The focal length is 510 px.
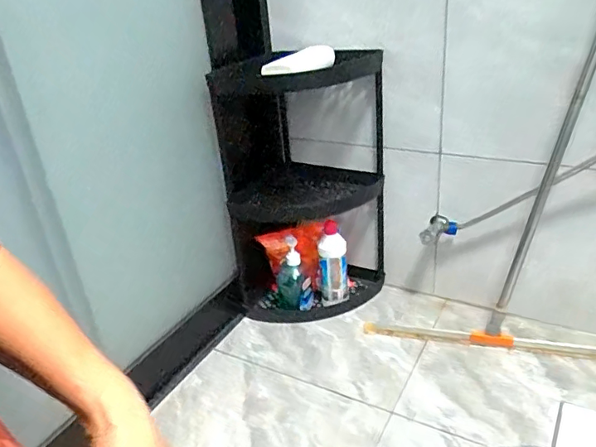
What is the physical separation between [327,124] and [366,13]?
251 mm

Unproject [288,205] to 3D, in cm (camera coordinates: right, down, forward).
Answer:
(-2.1, -4.1, 117.3)

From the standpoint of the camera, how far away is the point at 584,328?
1034 millimetres

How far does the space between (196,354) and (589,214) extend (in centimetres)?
83.3

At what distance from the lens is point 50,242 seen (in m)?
0.714

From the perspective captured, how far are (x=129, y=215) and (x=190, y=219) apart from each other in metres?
0.117

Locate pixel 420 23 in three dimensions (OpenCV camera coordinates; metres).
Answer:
(0.246, -0.401, 1.016)

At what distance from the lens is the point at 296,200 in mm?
1166

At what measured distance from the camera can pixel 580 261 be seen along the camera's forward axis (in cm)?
100.8

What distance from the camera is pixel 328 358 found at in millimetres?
1050

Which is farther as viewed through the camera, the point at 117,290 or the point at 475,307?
the point at 475,307

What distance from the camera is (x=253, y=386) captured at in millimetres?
992

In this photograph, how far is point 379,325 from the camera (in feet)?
3.666

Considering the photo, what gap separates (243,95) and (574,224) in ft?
2.351

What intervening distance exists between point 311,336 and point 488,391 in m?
0.369

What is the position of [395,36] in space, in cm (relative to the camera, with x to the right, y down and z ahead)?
(20.7, -39.6, 107.6)

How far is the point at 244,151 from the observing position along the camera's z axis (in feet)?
3.837

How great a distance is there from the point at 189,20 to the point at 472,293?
0.817m

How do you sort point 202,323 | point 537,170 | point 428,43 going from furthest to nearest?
point 202,323 > point 428,43 > point 537,170

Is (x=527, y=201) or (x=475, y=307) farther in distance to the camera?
(x=475, y=307)

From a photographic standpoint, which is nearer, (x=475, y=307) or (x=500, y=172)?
(x=500, y=172)

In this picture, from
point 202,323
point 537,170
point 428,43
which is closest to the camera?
point 537,170

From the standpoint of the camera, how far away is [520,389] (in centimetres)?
92.9
